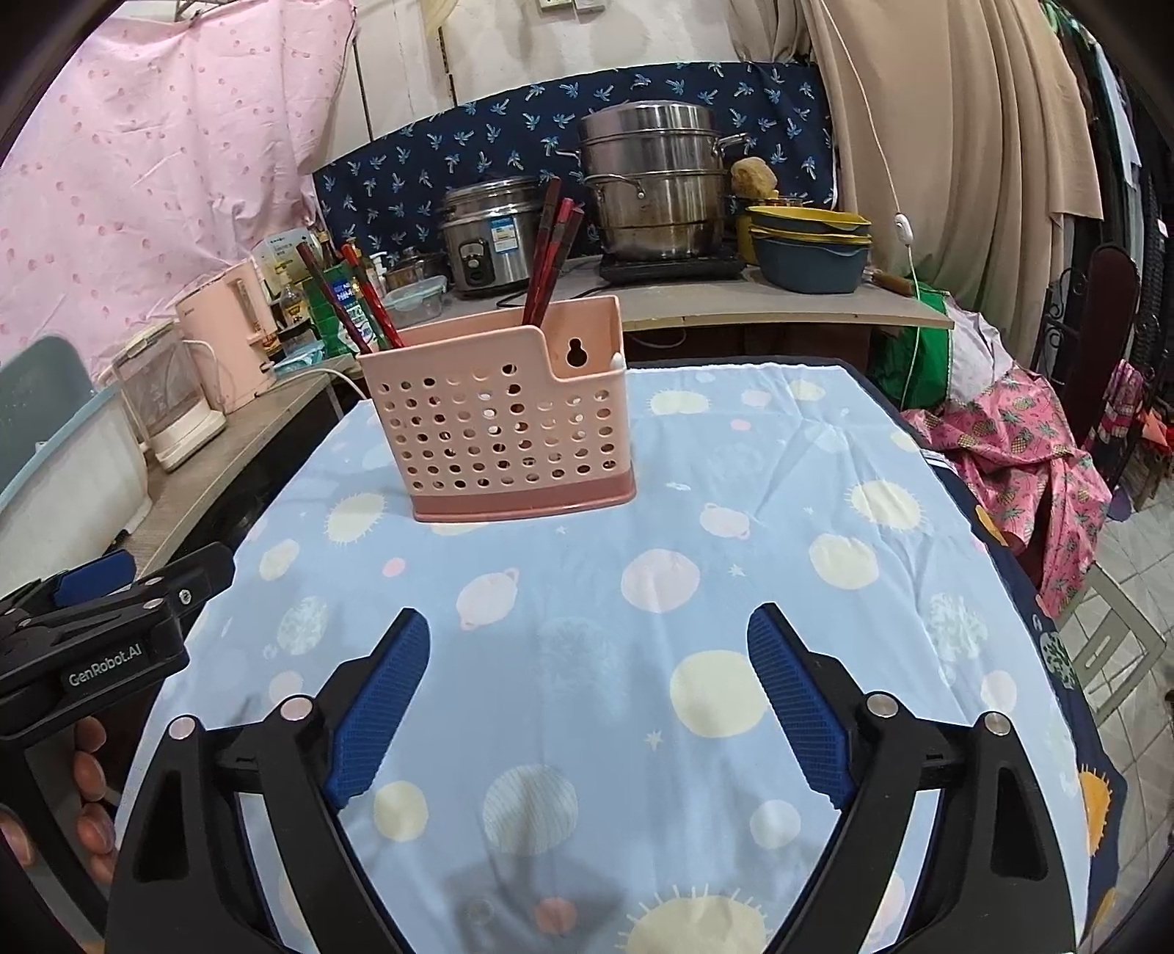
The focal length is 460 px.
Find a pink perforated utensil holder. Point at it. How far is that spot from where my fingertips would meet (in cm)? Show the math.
Where the fingertips would meet: pixel (594, 619), depth ≈ 12.9 cm
Pink perforated utensil holder: pixel (503, 419), depth ≈ 30.0 cm
Ahead = object depth - fingertip depth = 30.0 - 12.9 = 17.1 cm
Right of the fingertips ≈ -5.9 cm
Down from the fingertips ≈ -8.6 cm
Distance = √(ahead² + right² + down²) = √(17.1² + (-5.9)² + (-8.6)²) = 20.0 cm
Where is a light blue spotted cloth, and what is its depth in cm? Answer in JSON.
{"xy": [588, 780], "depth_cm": 18.6}
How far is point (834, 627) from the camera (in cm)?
22.7
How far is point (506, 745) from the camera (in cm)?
20.5
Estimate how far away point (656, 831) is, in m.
0.162
